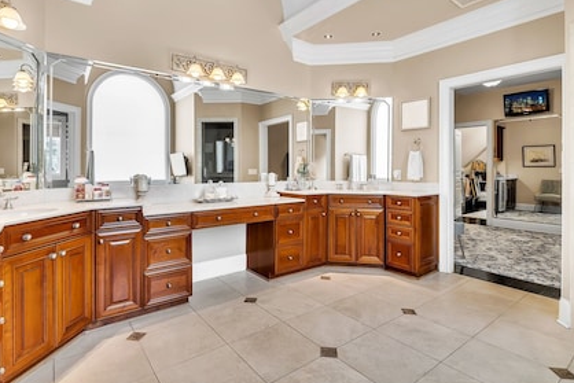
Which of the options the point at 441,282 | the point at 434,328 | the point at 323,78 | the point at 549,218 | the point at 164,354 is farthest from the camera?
the point at 549,218

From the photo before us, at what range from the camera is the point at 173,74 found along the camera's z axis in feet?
9.86

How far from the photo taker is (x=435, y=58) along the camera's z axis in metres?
3.63

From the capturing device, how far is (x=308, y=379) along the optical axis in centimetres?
190

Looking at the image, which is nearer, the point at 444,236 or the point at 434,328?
the point at 434,328

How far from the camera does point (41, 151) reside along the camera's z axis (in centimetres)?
243

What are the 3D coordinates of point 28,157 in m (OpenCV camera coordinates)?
(-1.96, -0.27, 2.35)

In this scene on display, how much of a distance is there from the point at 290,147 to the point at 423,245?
191 centimetres

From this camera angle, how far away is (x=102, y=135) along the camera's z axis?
275 centimetres

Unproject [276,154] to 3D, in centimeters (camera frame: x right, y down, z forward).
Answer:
(-13, -48, 388)

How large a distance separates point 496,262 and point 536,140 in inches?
189

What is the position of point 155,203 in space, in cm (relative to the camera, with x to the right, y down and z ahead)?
(-123, 10, 295)

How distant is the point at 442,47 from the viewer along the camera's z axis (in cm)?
355

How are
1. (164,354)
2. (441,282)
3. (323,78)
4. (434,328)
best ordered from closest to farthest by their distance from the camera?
1. (164,354)
2. (434,328)
3. (441,282)
4. (323,78)

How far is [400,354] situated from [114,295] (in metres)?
2.08

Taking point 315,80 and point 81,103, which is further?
point 315,80

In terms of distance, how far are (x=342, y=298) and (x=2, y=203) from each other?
9.05 ft

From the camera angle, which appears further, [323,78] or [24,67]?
[323,78]

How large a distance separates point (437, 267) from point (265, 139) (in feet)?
8.17

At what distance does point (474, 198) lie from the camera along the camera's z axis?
26.4 ft

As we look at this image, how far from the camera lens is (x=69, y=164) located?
2.59m

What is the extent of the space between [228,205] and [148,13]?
1.95m

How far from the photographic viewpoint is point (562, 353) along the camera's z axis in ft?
7.24
